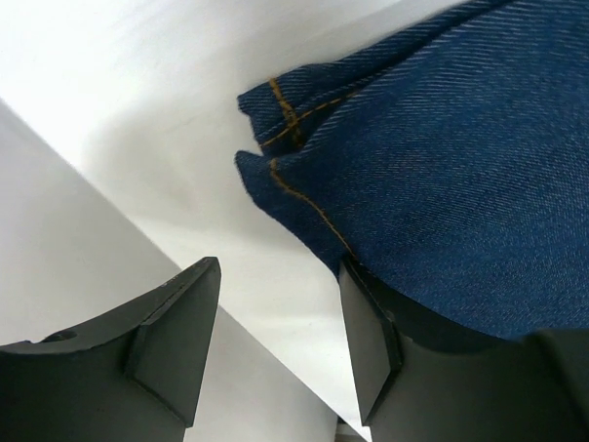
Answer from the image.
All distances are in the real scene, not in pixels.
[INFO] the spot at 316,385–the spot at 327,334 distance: 78 mm
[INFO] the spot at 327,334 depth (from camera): 211 mm
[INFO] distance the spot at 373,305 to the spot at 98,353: 60 mm
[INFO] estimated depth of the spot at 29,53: 126 mm
